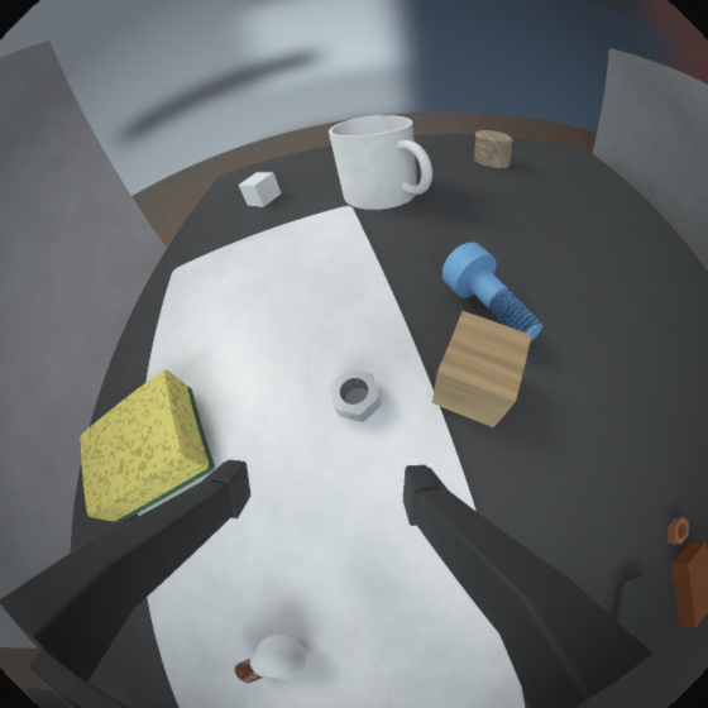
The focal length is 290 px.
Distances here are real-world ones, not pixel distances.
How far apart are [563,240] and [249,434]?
319 millimetres

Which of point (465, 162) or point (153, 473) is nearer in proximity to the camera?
point (153, 473)

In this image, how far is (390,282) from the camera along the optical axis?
0.734 ft

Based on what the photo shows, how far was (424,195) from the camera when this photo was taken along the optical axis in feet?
0.945

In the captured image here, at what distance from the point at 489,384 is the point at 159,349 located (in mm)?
263

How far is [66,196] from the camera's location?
295 millimetres

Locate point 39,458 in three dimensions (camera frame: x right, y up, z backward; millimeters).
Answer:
(-492, -163, -248)

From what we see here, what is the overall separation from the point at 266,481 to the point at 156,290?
0.886 feet

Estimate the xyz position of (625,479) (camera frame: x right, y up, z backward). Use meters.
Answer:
(0.167, -0.078, -0.114)

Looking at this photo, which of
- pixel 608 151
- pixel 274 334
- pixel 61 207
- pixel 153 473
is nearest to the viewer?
pixel 153 473

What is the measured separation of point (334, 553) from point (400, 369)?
0.374 feet

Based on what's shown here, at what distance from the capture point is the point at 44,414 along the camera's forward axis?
276mm

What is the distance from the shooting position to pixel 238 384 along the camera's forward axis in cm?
19.4

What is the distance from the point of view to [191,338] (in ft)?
0.748

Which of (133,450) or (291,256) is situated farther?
(291,256)

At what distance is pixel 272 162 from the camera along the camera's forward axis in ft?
1.425

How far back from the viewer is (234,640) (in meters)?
0.103
